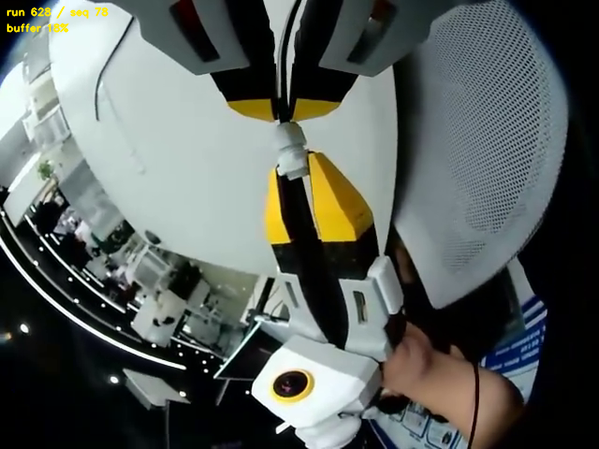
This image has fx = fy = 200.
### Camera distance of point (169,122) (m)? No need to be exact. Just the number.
0.30

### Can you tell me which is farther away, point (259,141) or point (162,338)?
point (162,338)

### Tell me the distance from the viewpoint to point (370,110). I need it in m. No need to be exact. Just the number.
0.20

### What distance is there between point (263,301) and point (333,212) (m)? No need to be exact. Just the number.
0.73

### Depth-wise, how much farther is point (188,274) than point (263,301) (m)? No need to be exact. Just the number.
2.53

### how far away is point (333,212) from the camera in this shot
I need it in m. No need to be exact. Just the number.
0.09

